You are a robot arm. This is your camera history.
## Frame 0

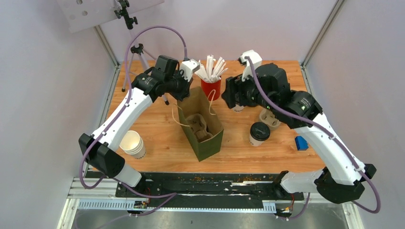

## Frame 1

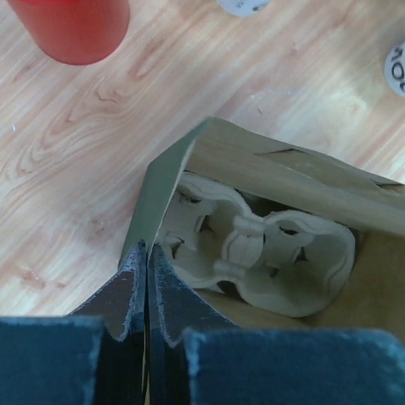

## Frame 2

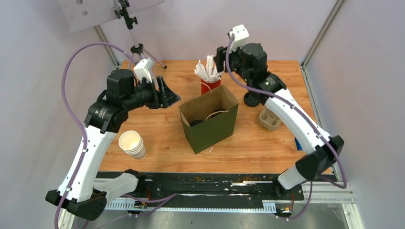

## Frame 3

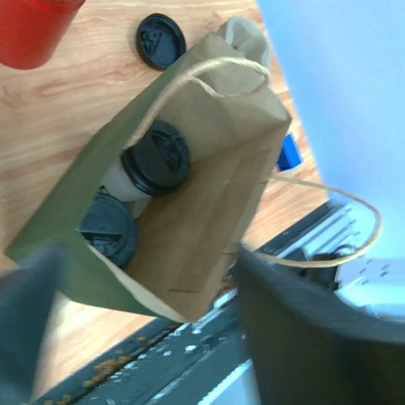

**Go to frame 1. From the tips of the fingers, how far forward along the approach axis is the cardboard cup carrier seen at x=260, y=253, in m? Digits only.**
0.116

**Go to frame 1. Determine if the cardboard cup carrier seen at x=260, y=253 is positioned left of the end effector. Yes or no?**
no

